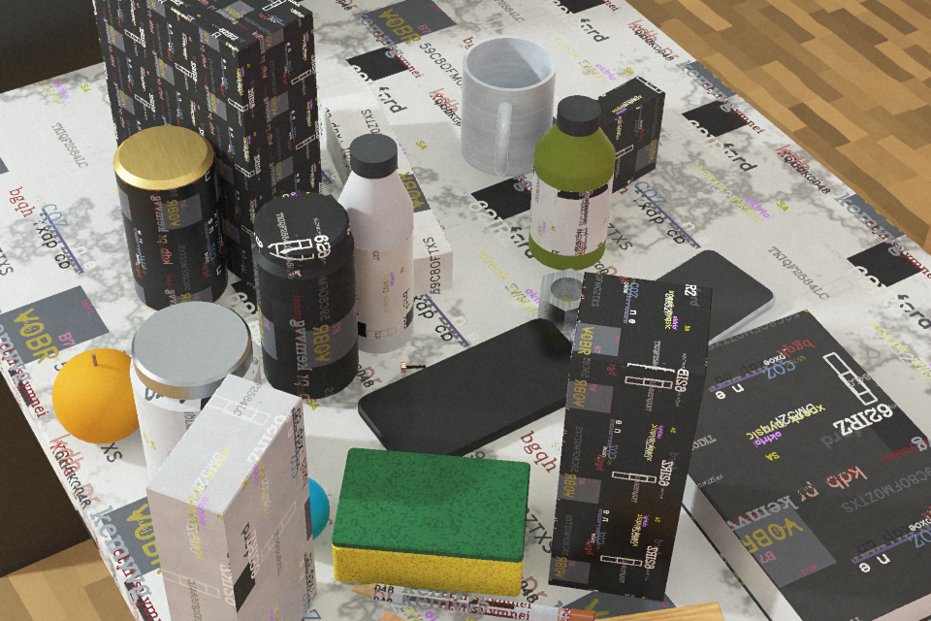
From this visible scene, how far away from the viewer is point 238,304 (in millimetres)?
1103

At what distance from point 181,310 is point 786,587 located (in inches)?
15.37

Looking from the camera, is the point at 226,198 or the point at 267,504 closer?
the point at 267,504

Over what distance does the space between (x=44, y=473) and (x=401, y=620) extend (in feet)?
2.83

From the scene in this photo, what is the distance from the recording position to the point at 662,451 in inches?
32.93

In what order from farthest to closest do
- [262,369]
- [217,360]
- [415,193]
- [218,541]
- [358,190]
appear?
[415,193]
[262,369]
[358,190]
[217,360]
[218,541]

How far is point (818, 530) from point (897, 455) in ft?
0.28

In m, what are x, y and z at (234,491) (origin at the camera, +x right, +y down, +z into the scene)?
(-0.113, 0.088, 0.761)

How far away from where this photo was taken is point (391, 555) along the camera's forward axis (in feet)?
2.99

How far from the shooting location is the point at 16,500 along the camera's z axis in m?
1.64

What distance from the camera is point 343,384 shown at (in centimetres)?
103.6

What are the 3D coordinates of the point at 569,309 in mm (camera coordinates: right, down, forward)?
(72, -1, 1078)

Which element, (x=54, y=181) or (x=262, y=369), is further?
(x=54, y=181)

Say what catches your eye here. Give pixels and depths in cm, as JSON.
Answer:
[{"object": "jar", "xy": [305, 294], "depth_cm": 96.4}]

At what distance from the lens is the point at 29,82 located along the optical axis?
1330mm

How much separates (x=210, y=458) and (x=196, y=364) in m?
0.13

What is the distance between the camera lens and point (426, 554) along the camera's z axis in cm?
90.6

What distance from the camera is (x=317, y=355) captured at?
1.00 metres
